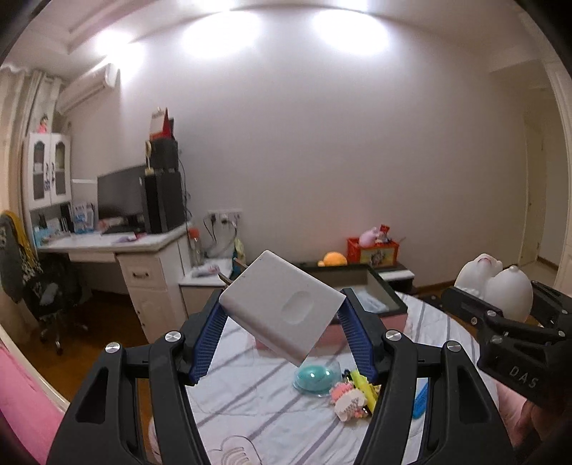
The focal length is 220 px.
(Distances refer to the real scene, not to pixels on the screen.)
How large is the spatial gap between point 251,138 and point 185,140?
0.486m

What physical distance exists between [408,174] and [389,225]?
42.4cm

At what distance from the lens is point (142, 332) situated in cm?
129.2

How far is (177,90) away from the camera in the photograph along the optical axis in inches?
49.62

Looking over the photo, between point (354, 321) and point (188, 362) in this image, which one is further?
point (354, 321)

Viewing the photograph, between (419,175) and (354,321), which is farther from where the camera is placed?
(419,175)

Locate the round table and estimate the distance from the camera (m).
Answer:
(257, 400), 0.237 m

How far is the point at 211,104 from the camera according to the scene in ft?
4.271

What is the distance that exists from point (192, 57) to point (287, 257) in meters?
1.747

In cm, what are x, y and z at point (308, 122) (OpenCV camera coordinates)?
(19.0, -75.8, 134.5)

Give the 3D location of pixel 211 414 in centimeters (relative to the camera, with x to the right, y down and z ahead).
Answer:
(-9.0, 23.4, 20.7)

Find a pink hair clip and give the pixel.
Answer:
(348, 402)

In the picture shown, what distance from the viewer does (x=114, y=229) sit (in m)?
1.336

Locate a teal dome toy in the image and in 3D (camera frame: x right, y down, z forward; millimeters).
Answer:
(314, 381), at (47, 198, 250)

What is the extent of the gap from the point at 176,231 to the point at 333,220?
103.7 cm

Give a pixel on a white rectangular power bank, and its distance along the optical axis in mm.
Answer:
(282, 304), 95 mm

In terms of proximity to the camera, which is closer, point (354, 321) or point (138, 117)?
point (354, 321)

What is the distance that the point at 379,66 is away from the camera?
4.003 ft

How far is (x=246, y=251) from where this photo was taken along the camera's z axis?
154.6cm

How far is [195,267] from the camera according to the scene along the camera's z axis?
4.610 ft

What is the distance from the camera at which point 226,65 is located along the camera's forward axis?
4.031 feet
